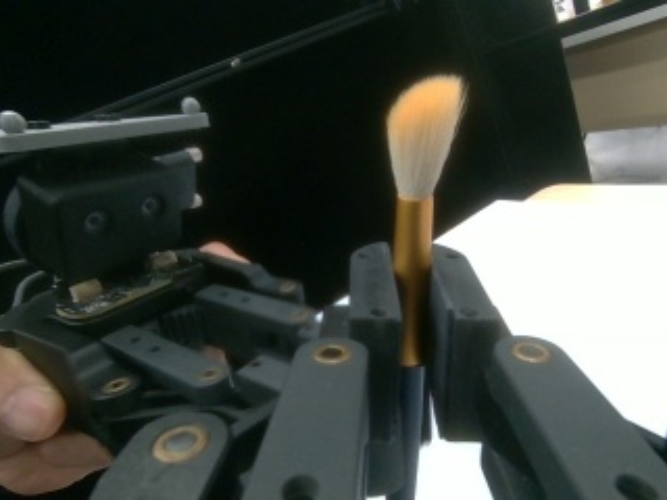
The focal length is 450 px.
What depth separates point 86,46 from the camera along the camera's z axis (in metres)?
1.05

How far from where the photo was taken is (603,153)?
7.496 feet

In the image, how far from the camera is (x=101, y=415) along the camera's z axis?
11.4 cm

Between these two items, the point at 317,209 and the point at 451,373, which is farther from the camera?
the point at 317,209

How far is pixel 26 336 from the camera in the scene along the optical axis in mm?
135

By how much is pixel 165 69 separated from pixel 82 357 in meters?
1.14

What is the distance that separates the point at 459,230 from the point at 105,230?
0.47m

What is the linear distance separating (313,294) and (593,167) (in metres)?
1.82

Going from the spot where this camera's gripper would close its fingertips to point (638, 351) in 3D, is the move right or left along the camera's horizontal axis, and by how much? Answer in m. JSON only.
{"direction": "right", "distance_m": 0.178}

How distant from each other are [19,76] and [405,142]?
3.963 ft

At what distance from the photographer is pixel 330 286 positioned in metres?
1.34

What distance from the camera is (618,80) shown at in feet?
5.01

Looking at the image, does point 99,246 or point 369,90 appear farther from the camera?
point 369,90

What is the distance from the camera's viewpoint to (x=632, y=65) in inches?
57.53

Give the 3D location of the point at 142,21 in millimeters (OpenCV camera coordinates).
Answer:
(-446, -537, 1087)

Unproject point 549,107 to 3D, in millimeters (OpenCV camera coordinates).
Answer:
(629, -417, 1278)

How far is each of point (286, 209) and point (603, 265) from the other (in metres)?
0.96

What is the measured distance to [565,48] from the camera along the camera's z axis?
1.62 meters

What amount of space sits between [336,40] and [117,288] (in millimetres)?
1251

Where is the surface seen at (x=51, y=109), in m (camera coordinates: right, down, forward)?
(-0.623, -0.312, 1.038)

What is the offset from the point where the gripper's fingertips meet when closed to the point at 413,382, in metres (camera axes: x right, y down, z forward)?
(0.000, 0.020, -0.023)

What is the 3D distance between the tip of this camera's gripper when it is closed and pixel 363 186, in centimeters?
123.8

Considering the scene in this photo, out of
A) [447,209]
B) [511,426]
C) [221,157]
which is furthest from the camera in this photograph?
[447,209]

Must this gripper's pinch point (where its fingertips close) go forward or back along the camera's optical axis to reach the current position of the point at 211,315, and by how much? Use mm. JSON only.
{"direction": "forward", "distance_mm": 52}

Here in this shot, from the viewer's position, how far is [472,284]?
85 mm

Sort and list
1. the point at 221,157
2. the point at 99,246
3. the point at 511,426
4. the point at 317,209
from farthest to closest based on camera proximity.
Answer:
the point at 317,209
the point at 221,157
the point at 99,246
the point at 511,426

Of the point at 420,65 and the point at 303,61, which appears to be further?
the point at 420,65
